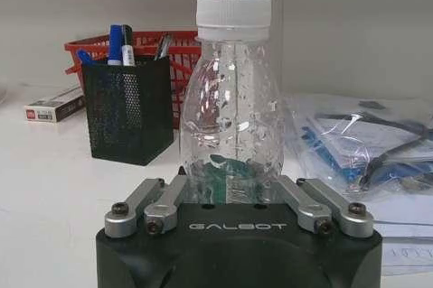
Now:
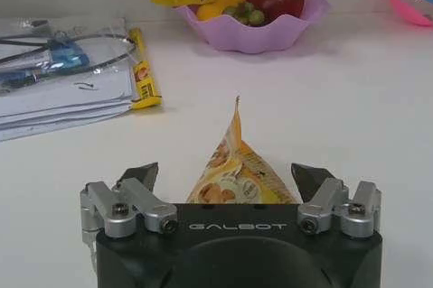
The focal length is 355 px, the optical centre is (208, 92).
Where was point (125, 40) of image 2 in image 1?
out of view
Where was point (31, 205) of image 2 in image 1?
out of view
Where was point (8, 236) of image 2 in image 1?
out of view
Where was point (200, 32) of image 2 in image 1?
out of view
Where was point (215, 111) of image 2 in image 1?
out of view
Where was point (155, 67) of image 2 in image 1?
out of view
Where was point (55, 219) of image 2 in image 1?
out of view
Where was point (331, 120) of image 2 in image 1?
out of view
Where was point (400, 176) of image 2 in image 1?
out of view
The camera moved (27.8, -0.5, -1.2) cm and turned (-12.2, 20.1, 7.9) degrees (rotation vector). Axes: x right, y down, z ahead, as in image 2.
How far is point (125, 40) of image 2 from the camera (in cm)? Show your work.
Match in image 1: out of view, so can't triangulate
Estimated depth ≈ 45.5 cm
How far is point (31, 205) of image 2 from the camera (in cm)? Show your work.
Match in image 1: out of view, so can't triangulate
Estimated depth ≈ 24.5 cm
